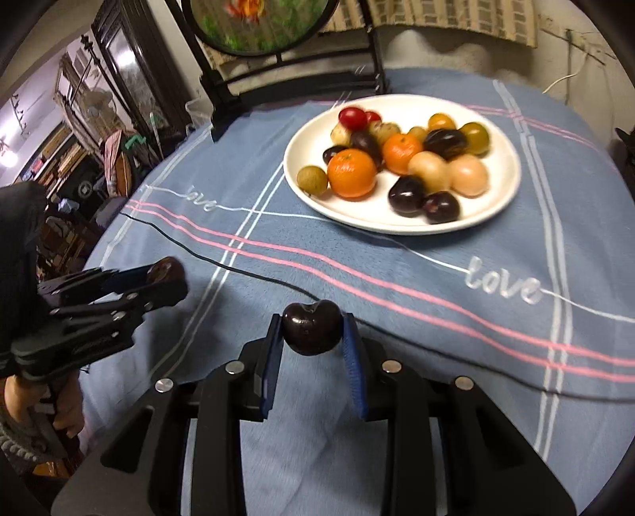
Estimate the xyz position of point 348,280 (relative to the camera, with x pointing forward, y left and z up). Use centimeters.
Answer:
(19.0, -2.7, -1.7)

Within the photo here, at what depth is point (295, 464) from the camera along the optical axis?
121mm

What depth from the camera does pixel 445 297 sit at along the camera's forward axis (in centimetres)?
15.5

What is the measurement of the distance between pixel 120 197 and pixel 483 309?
2159 mm

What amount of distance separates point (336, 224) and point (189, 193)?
0.799 feet

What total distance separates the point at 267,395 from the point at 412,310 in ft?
0.402

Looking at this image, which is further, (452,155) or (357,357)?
(452,155)

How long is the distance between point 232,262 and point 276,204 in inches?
3.14

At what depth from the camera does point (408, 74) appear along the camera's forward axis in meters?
0.370

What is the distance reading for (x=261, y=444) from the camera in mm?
135

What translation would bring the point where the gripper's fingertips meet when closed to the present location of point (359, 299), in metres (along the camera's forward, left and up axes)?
(0.050, -0.033, 0.007)

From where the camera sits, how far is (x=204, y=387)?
6.4 centimetres

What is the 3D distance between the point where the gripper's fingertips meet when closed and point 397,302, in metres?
0.069

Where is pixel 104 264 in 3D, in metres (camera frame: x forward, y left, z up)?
(0.323, 0.383, -0.009)

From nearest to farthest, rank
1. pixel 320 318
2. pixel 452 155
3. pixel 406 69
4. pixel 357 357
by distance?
1. pixel 357 357
2. pixel 320 318
3. pixel 452 155
4. pixel 406 69

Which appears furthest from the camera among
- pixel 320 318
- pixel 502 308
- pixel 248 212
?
pixel 248 212

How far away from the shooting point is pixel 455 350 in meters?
0.133

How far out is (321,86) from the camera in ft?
1.167

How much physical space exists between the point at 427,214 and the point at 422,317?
0.078 metres

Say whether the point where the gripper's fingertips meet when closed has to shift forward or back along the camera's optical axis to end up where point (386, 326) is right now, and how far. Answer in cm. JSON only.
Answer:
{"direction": "forward", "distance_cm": 3.2}

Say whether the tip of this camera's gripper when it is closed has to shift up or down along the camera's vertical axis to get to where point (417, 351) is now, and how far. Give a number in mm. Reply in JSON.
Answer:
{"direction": "down", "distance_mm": 25}

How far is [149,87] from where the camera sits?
960 millimetres

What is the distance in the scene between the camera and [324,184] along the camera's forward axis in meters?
0.211

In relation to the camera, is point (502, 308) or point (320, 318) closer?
point (320, 318)

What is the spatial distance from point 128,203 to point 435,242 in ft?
1.820

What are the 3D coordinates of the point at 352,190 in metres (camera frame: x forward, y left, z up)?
(0.209, -0.033, 0.061)

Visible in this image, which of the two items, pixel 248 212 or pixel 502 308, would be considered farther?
pixel 248 212
